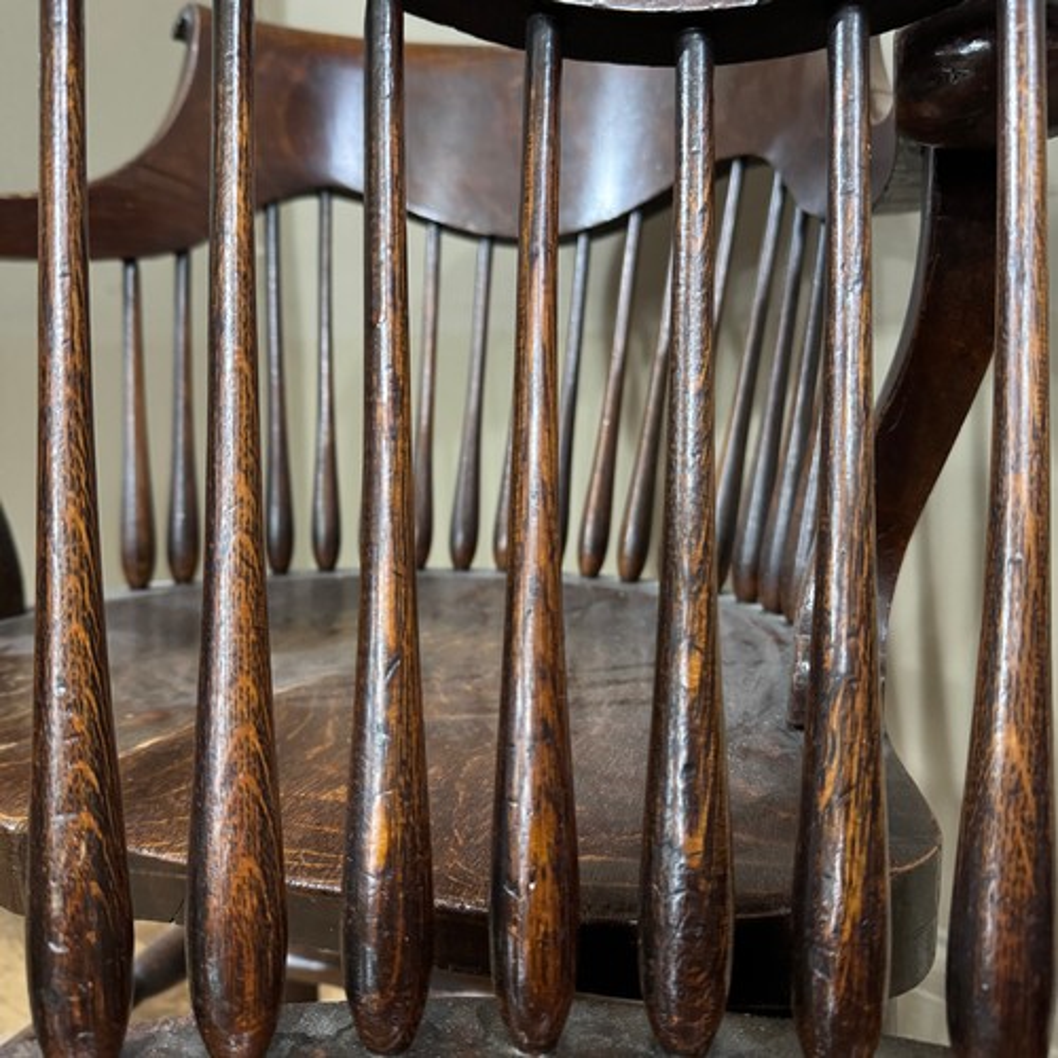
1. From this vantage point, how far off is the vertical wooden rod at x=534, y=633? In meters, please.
around 0.44 meters
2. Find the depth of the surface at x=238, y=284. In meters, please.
around 0.43 meters
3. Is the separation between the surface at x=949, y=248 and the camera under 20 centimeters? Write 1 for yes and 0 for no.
0
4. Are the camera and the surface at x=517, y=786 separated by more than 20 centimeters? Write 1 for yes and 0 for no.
1
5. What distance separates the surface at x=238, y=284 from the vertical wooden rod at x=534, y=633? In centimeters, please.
around 11 centimeters
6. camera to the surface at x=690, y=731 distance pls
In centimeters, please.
around 43 centimeters
